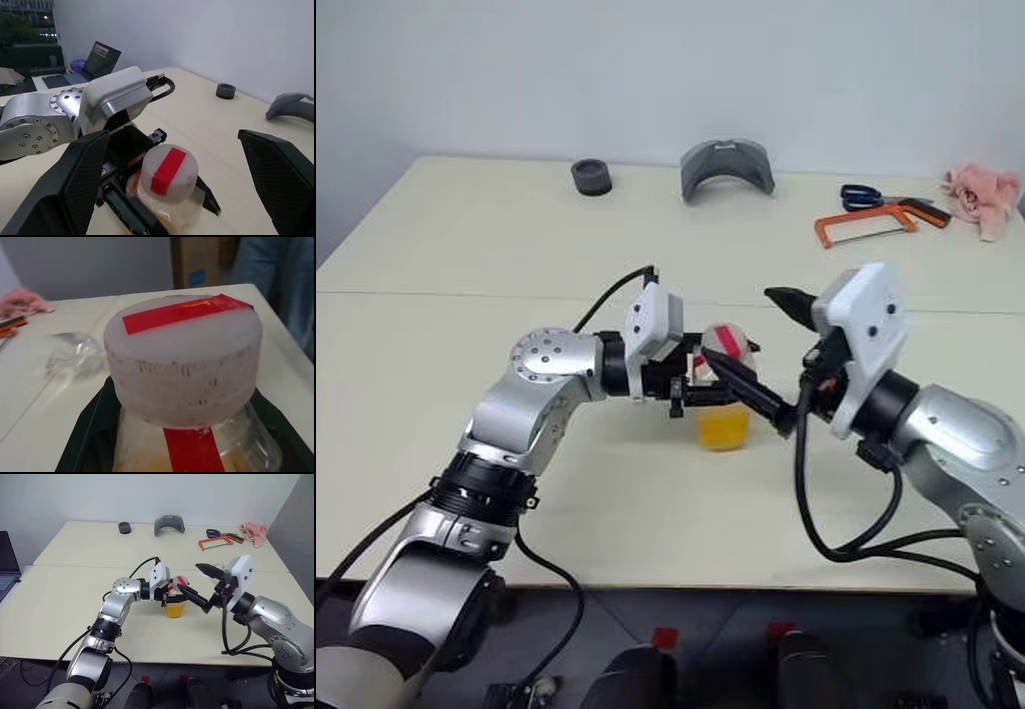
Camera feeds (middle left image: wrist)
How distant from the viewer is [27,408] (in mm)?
263

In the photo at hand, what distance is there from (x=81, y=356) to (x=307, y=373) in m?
0.304

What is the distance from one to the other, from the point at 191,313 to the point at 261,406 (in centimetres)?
4.2

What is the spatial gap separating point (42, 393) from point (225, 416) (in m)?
0.293

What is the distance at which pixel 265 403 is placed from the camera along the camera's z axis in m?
0.070

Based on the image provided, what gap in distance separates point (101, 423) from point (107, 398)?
10 millimetres

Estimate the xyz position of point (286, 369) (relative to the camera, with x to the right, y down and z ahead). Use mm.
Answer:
(176, 19, 257)

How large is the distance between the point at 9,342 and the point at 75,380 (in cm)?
26.0

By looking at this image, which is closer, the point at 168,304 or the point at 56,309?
the point at 168,304

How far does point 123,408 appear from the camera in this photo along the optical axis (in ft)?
0.224

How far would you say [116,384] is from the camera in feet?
0.204

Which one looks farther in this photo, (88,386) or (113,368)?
(88,386)

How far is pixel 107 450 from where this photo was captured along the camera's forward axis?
63mm

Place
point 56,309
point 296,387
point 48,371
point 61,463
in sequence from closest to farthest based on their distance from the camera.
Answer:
point 61,463 → point 296,387 → point 48,371 → point 56,309

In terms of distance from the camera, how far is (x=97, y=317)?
1.551 feet

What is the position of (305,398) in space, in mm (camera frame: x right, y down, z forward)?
(172, 49, 218)

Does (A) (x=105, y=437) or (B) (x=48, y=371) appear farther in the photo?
(B) (x=48, y=371)

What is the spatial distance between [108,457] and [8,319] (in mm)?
638

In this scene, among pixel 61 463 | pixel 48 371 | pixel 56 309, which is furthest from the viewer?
pixel 56 309

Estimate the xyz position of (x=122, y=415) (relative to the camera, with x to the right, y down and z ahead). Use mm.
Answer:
(-12, 21, 68)

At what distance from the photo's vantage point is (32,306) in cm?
54.8

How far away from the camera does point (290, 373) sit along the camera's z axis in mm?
250

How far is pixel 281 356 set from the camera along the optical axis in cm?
27.8
